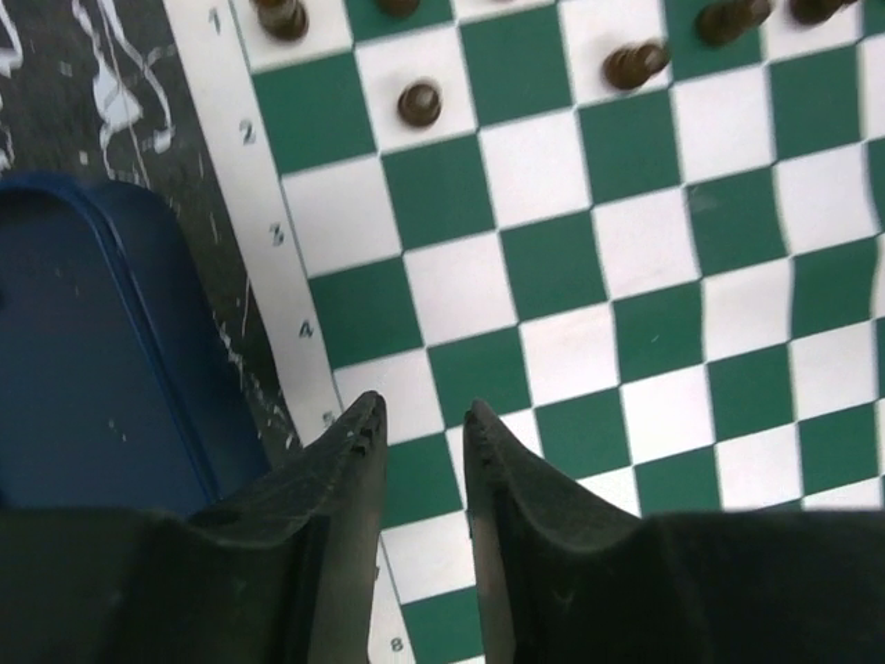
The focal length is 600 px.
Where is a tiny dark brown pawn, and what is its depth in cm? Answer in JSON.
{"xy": [419, 103], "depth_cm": 20.6}
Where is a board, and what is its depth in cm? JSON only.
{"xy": [697, 263], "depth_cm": 23.5}
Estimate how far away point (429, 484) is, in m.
0.248
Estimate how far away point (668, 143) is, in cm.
22.4
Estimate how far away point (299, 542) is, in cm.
6.0
